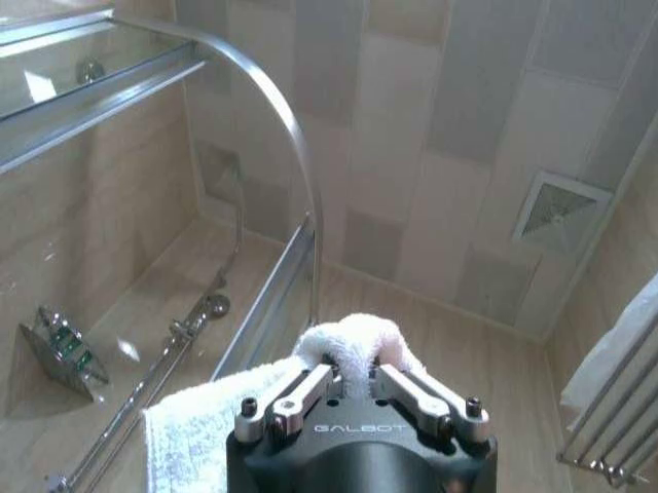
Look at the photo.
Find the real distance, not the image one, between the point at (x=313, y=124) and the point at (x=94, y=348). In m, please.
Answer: Just about 1.16 meters.
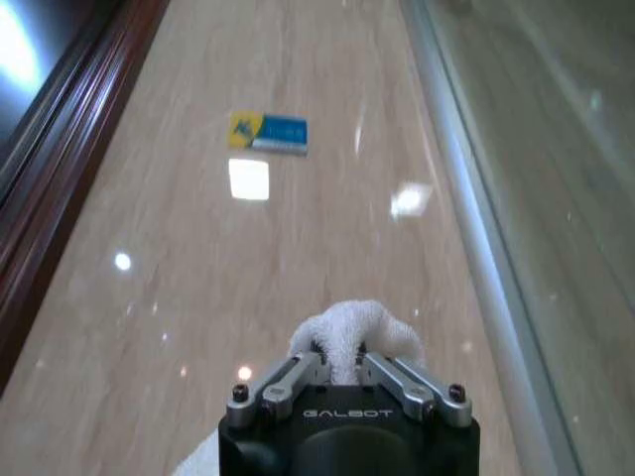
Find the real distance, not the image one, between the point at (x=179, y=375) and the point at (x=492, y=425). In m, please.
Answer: Just about 0.33 meters.
